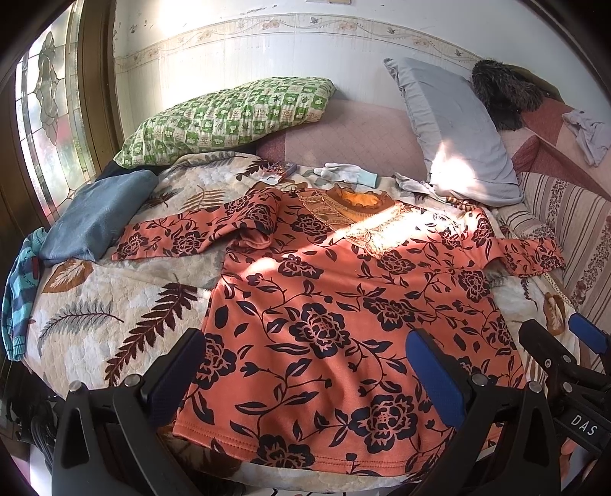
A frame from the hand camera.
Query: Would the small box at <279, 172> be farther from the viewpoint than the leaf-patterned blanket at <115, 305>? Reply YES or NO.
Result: YES
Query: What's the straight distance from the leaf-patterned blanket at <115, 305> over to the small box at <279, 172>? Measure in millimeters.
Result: 498
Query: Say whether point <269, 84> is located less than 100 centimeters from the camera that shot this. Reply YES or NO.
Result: YES
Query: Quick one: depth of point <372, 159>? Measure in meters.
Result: 0.615
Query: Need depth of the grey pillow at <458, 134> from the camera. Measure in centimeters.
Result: 48.9
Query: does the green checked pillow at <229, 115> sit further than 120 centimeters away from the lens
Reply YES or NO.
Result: NO
